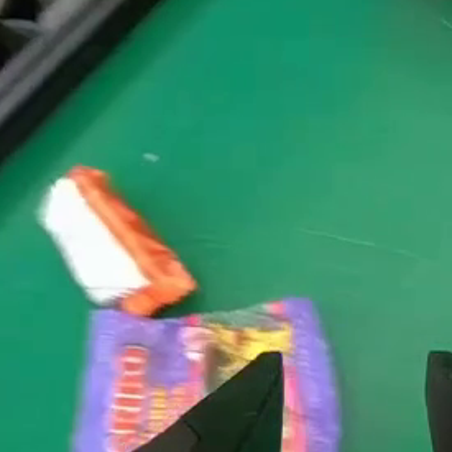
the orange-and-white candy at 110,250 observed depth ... 20 cm
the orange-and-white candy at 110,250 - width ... 3 cm
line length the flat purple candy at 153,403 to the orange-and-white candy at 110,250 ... 6 cm
